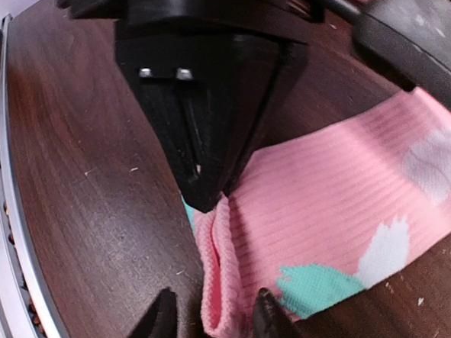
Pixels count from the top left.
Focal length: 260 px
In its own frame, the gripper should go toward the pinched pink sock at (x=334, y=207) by two inches to the right and one inch up.
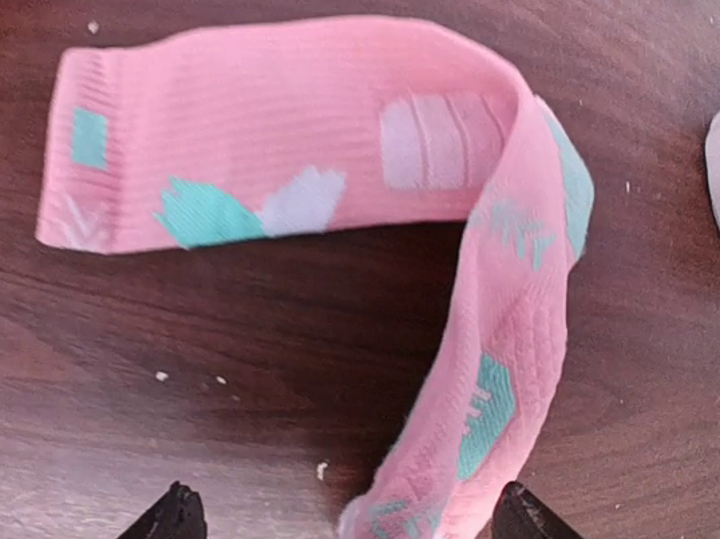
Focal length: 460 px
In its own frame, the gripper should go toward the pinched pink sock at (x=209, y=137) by two inches to the left and three inches up.
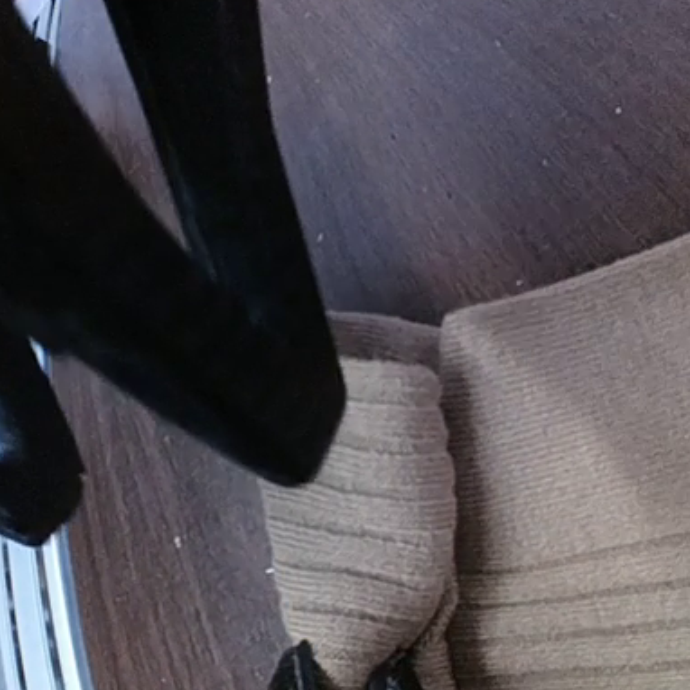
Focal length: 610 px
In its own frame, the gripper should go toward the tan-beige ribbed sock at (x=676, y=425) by two inches to the right and two inches up.
